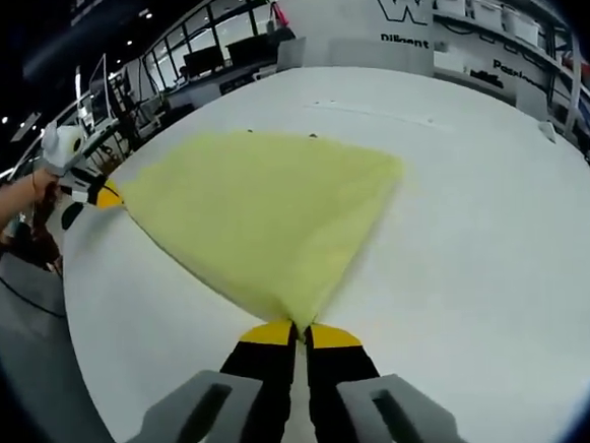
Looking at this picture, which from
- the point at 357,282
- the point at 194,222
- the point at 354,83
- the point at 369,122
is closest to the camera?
the point at 357,282

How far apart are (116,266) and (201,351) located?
172mm

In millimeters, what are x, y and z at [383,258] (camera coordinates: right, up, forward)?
(65, -27, 146)

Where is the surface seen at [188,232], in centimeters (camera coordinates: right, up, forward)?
(-10.6, -1.0, 19.4)

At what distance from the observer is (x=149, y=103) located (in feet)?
10.96

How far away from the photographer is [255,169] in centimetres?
24.2

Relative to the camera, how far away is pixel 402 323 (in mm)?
112

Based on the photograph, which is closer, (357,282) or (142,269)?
(357,282)

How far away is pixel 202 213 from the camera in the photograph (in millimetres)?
207

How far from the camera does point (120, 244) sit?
0.21 m

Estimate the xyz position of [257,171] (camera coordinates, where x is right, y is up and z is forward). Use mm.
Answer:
(-43, 58, 239)

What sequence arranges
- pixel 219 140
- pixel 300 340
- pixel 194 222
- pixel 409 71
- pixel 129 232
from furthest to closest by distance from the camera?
pixel 409 71
pixel 219 140
pixel 129 232
pixel 194 222
pixel 300 340

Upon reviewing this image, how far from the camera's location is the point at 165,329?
0.13 metres

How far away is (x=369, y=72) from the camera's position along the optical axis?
62.4 centimetres

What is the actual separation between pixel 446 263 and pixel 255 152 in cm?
25.1

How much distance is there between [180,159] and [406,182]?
345mm

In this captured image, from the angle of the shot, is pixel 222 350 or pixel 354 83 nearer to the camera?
pixel 222 350

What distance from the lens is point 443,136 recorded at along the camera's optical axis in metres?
0.25

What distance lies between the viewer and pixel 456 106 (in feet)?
1.14

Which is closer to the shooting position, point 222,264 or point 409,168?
point 222,264

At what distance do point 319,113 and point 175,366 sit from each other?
16.08 inches

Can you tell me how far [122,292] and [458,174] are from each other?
395 mm

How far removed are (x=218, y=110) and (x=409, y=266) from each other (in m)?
0.60
